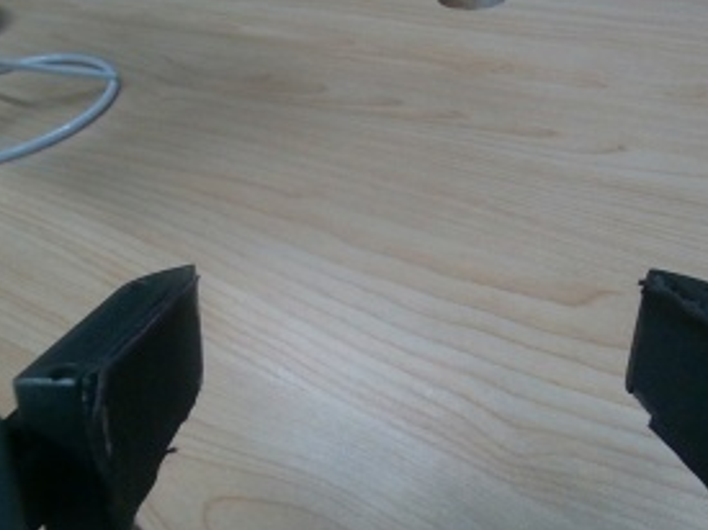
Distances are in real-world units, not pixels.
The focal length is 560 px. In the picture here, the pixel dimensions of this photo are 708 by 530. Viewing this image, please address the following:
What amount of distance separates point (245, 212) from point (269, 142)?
5.8 cm

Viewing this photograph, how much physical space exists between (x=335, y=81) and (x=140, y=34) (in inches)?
7.32

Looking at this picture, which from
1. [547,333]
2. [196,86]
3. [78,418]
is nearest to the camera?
[78,418]

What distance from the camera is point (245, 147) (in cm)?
29.0

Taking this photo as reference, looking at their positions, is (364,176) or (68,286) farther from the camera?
(364,176)

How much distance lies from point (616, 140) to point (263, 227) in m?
0.17

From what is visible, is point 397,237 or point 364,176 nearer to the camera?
point 397,237

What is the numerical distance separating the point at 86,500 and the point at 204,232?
0.18 metres

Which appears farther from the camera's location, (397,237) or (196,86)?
(196,86)

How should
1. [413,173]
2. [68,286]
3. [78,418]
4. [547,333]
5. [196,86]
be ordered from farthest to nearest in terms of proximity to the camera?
1. [196,86]
2. [413,173]
3. [68,286]
4. [547,333]
5. [78,418]

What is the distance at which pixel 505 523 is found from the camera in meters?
0.14

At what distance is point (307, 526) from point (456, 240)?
0.403ft

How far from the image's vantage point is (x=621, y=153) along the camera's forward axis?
10.14 inches

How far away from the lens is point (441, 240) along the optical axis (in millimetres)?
225

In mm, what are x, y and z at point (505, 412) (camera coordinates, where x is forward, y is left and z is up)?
(166, -46, -44)

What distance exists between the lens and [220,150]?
291 millimetres

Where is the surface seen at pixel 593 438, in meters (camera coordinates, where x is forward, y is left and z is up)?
(0.158, -0.068, -0.050)

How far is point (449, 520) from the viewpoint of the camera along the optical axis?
5.70 inches

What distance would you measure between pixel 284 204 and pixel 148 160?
3.49 inches

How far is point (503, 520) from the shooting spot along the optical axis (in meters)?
0.14

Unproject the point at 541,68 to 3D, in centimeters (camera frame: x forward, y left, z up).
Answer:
(32.5, -10.9, 11.4)

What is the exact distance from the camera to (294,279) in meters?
0.22

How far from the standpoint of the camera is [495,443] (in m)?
0.16
